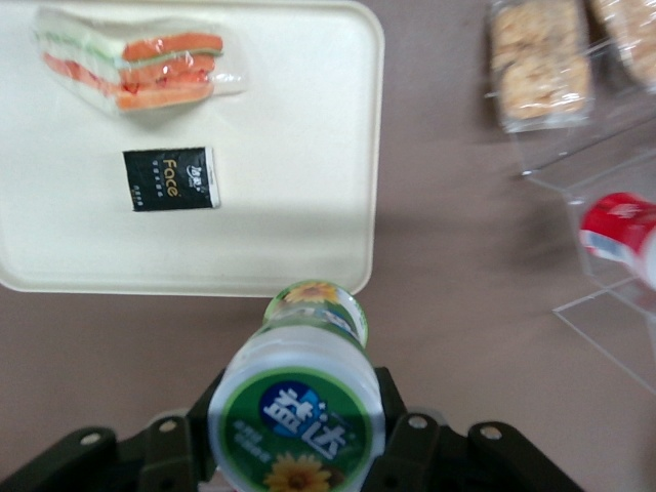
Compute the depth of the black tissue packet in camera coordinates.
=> About 34.1 centimeters
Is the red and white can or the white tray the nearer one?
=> The red and white can
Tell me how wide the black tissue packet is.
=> About 5.2 centimeters
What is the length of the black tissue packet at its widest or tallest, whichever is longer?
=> About 7.3 centimeters
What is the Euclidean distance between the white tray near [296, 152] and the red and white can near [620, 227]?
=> About 25.9 centimeters
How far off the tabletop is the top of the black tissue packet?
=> About 3.0 centimeters
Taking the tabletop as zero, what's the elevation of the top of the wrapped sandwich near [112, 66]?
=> About 10.0 centimeters
